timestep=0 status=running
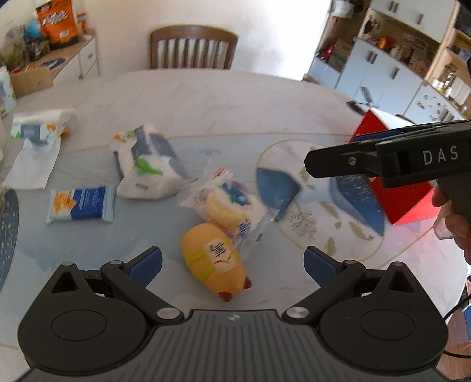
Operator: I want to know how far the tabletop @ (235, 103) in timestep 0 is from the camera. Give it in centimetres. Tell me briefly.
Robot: Depth: 45 centimeters.
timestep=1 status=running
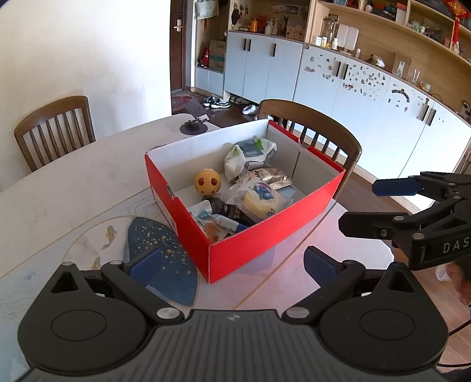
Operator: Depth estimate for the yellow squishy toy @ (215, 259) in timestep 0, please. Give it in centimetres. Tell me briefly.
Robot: It's 18 centimeters away.
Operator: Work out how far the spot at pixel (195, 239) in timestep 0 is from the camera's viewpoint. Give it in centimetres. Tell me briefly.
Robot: The spot at pixel (195, 239) in timestep 0 sits about 20 centimeters away.
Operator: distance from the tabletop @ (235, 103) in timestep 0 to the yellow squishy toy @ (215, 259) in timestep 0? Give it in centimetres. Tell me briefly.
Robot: Just about 37 centimeters.
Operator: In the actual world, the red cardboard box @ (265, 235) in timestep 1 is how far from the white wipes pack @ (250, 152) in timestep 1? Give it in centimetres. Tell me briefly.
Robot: Just about 21 centimeters.
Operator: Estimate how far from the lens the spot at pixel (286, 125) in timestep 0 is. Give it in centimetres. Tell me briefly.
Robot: I'd estimate 43 centimeters.
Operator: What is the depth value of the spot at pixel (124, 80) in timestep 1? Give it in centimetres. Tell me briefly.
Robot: The depth is 103 centimeters.
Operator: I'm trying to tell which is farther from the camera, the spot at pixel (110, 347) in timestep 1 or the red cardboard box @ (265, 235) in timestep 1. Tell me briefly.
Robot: The farther one is the red cardboard box @ (265, 235) in timestep 1.
